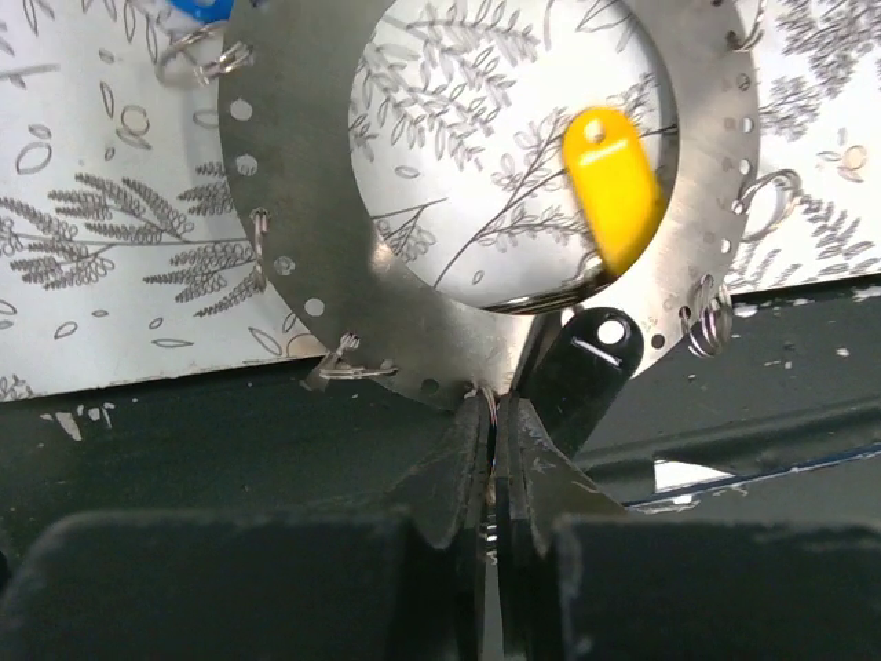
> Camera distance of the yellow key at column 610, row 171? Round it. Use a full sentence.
From the viewpoint of this photo, the yellow key at column 610, row 171 is 6 inches away.
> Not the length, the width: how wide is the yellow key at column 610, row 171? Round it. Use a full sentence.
A grasp on the yellow key at column 610, row 171 requires a jaw opening of about 1 inch.
